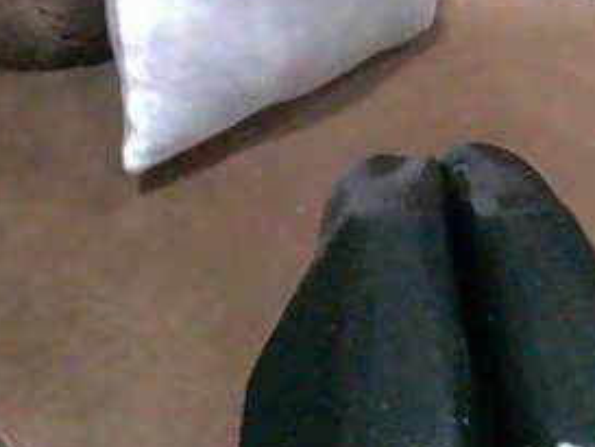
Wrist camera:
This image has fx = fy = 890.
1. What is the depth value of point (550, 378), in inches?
About 2.5 in
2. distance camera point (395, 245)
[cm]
About 7.2 cm
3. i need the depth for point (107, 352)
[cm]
About 48.7 cm
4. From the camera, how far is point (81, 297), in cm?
About 50.7 cm
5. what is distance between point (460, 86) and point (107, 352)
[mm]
About 283 mm
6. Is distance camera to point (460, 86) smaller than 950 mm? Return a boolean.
True
